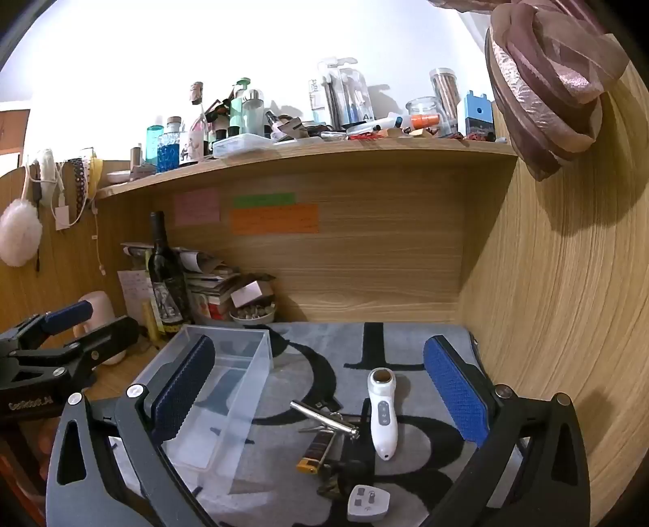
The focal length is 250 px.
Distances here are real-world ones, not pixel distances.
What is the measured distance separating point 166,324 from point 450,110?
68.3cm

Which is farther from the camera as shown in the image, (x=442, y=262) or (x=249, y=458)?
(x=442, y=262)

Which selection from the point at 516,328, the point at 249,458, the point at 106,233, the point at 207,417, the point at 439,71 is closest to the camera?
the point at 249,458

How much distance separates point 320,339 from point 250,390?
0.211 m

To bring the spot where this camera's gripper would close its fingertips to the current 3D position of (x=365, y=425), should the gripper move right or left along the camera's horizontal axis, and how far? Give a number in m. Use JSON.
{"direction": "right", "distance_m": 0.061}

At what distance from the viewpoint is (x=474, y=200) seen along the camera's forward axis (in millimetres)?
397

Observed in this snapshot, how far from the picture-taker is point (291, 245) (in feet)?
1.811

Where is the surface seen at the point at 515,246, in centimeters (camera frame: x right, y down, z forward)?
(27.2, -3.1, 26.6)

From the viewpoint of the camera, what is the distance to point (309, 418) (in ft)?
0.978

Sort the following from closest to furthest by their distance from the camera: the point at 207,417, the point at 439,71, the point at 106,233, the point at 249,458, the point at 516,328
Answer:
the point at 249,458, the point at 516,328, the point at 207,417, the point at 439,71, the point at 106,233

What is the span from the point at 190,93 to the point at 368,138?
329 mm

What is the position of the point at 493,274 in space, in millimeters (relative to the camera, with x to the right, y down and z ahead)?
(286, 9, 337)

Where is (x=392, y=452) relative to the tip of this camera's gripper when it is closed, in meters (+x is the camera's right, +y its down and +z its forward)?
(0.083, 0.173, 0.090)

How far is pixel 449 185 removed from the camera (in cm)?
44.7

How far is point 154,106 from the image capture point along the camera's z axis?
0.517 m

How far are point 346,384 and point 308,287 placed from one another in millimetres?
261

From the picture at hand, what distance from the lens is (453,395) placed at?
0.251 feet

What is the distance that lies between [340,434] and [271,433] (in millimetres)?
90

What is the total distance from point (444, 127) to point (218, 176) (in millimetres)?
391

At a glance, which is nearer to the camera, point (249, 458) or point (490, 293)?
point (249, 458)

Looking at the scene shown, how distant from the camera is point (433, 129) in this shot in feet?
0.877

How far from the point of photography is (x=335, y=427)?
0.268m

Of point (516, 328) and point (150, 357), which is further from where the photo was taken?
point (150, 357)

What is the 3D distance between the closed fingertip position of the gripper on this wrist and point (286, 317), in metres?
0.486

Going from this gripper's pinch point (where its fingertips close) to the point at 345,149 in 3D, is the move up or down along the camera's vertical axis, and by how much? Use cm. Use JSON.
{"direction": "up", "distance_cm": 18.0}

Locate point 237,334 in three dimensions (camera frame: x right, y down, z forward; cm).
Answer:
(-13.2, 10.8, 38.7)

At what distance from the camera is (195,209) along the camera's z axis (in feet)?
1.862
